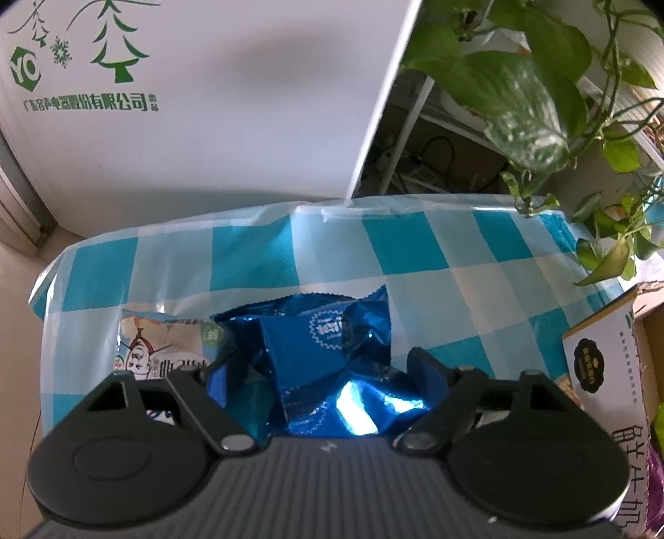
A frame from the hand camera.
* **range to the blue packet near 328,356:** 11.1 cm
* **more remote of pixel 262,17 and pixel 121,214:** pixel 121,214
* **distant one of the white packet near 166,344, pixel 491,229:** pixel 491,229
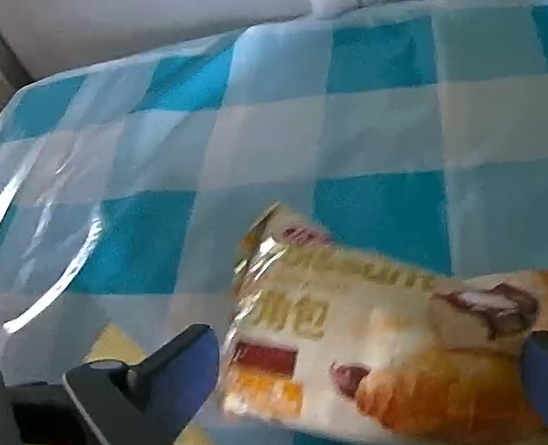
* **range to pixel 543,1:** 28.9 cm
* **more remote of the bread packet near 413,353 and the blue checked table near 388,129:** the blue checked table
